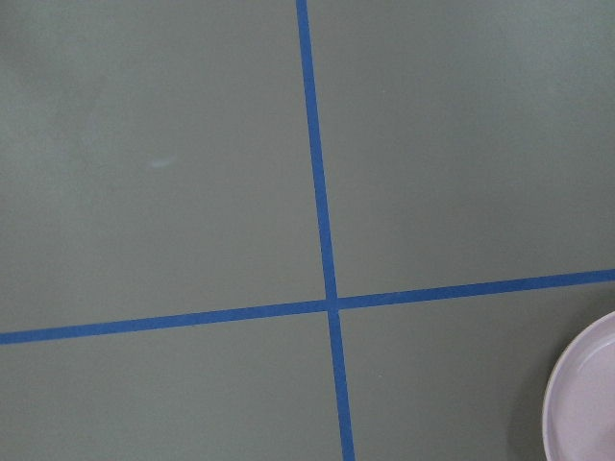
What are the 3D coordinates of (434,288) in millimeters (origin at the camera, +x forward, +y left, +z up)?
(400, -114, -50)

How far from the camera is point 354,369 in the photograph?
39.5cm

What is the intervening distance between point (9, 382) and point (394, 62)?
0.465m

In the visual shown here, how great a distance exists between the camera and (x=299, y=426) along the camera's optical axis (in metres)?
0.391

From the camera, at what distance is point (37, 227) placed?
1.380ft

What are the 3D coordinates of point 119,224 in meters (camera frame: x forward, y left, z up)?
(0.418, 0.176, 0.008)

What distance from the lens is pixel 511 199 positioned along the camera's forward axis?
16.02 inches

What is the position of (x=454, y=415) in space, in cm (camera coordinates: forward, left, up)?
(38.7, -12.7, -15.9)

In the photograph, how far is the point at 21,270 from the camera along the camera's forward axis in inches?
16.40

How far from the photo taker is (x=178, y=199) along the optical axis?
0.419 m

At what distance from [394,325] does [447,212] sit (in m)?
0.113

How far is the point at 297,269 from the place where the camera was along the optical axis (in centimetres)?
40.7

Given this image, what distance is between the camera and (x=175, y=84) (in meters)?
0.431

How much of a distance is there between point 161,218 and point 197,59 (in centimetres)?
15.9

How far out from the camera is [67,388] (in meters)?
0.402

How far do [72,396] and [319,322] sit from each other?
0.233 meters

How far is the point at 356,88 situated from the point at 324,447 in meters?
0.327

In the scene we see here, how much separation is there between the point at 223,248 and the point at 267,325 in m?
0.081
